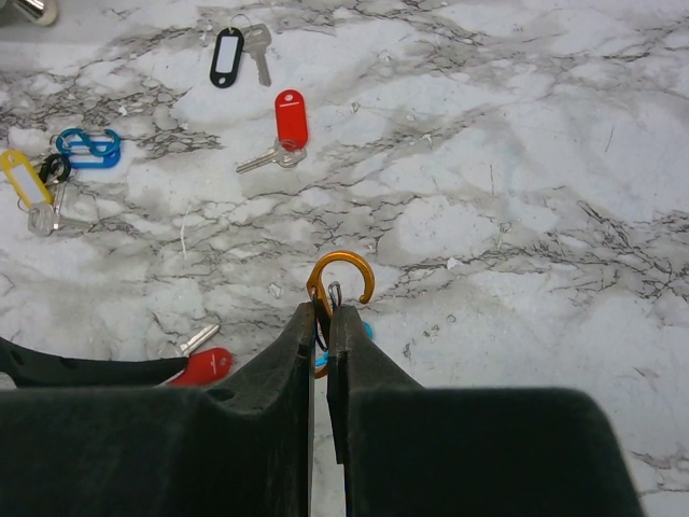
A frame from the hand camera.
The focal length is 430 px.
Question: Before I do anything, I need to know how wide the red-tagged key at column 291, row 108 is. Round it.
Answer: roughly 2 cm

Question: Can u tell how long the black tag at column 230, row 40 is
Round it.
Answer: roughly 5 cm

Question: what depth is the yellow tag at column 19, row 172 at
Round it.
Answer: roughly 32 cm

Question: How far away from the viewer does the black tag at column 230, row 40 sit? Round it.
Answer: roughly 33 cm

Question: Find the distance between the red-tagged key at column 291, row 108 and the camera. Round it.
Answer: roughly 31 cm

